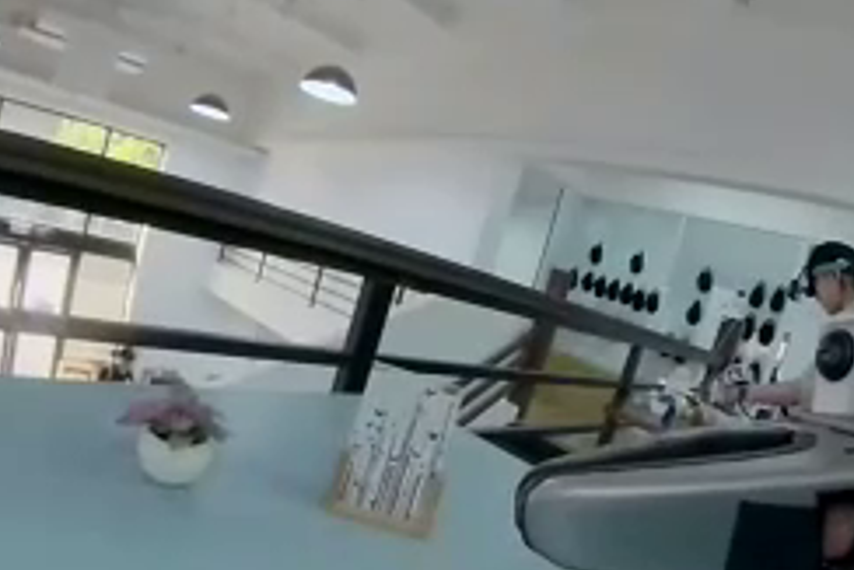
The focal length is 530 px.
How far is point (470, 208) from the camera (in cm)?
487.4
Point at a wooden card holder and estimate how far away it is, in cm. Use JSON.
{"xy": [390, 459], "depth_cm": 48.6}
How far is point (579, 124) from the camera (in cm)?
400.4
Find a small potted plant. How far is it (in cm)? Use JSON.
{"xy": [176, 438], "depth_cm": 41.2}
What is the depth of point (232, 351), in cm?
84.3
